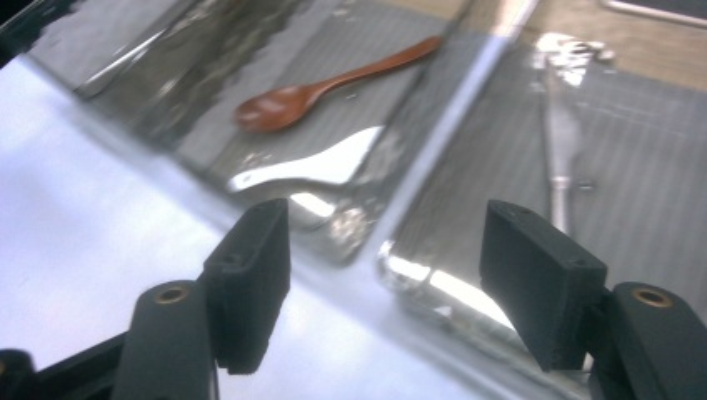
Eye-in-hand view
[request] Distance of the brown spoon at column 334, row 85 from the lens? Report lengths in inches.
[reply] 11.7 inches
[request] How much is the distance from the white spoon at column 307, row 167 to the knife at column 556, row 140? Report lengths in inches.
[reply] 6.9 inches
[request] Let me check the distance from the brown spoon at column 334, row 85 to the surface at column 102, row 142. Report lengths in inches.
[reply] 8.8 inches
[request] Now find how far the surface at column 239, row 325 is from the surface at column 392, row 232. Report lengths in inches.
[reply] 7.2 inches
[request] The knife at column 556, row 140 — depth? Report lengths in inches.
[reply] 9.8 inches
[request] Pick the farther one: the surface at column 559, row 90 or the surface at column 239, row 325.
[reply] The surface at column 559, row 90
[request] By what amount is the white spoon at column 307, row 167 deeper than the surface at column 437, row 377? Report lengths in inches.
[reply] 2.2 inches
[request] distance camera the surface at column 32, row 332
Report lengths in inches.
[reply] 10.4 inches
